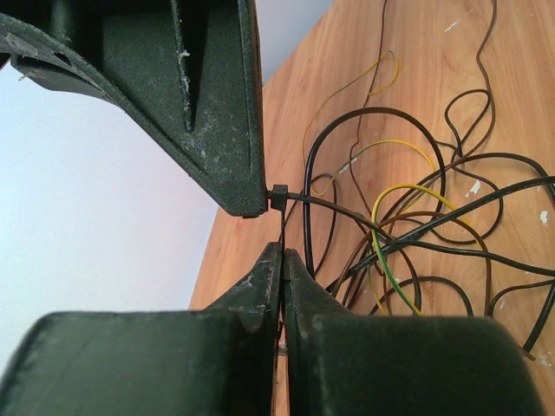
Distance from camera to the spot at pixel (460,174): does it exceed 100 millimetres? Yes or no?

yes

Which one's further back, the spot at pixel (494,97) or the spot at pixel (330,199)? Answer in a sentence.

Of the spot at pixel (494,97) and the spot at pixel (330,199), the camera is farther from the spot at pixel (330,199).

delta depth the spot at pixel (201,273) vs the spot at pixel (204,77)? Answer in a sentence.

From the camera, the spot at pixel (201,273) is more distant than the spot at pixel (204,77) by 505 millimetres.

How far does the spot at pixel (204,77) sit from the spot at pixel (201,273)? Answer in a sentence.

The distance from the spot at pixel (201,273) to the spot at pixel (204,77) is 543 millimetres.

